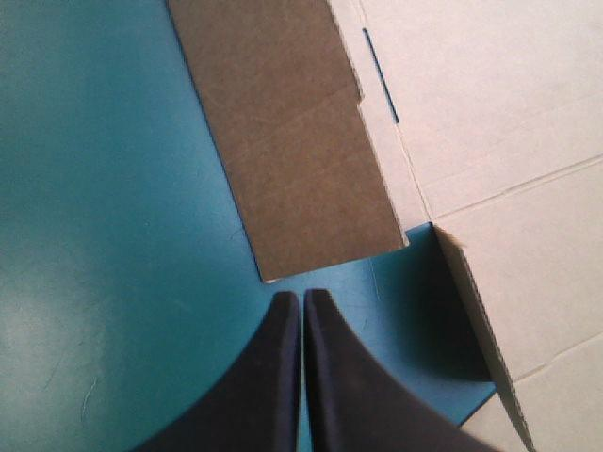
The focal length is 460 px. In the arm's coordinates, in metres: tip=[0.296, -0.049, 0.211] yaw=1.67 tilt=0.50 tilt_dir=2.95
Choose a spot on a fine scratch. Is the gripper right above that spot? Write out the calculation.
Fine scratch: at (85, 404)
Spot straight below the gripper: (261, 289)
Gap right in the picture ≈ -0.091 m
Gap up in the picture ≈ -0.054 m
Picture right, in the arm's axes = (cos(yaw), sin(yaw)) = (cos(1.67), sin(1.67)) = (-0.099, 0.995)
Picture up, in the arm's axes = (-sin(yaw), cos(yaw)) = (-0.995, -0.099)
Move = gap right · picture right + gap up · picture up = -0.091 · (-0.099, 0.995) + (-0.054) · (-0.995, -0.099) = (0.063, -0.085) m
Target = tip + move = (0.296, -0.049) + (0.063, -0.085) = (0.359, -0.134) m
Distance to move = √(0.063² + (-0.085)²) = 0.106 m
Lined up (within 0.02 m)? 0.106 ≥ 0.02, so no
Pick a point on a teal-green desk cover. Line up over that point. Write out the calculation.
Teal-green desk cover: at (135, 297)
Spot straight below the gripper: (261, 289)
Gap right in the picture ≈ -0.066 m
Gap up in the picture ≈ -0.001 m
Picture right, in the arm's axes = (cos(yaw), sin(yaw)) = (cos(1.67), sin(1.67)) = (-0.099, 0.995)
Picture up, in the arm's axes = (-sin(yaw), cos(yaw)) = (-0.995, -0.099)
Move = gap right · picture right + gap up · picture up = -0.066 · (-0.099, 0.995) + (-0.001) · (-0.995, -0.099) = (0.008, -0.066) m
Target = tip + move = (0.296, -0.049) + (0.008, -0.066) = (0.304, -0.115) m
Distance to move = √(0.008² + (-0.066)²) = 0.066 m
Lined up before moving (within 0.02 m)? 0.066 ≥ 0.02, so no
